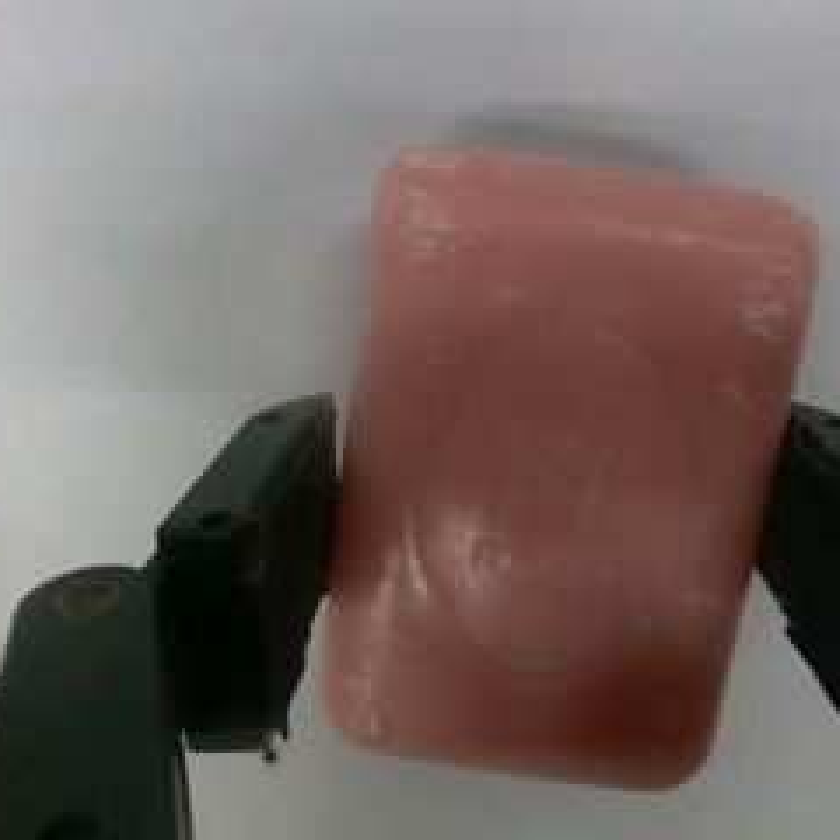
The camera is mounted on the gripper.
What is the real-world size of the pink soap bar at its longest? [cm] Number only.
6.5
Could you tell me the width of the pink soap bar? [cm] Number only.
4.5
Camera distance of the pink soap bar? [cm] Number only.
7.6
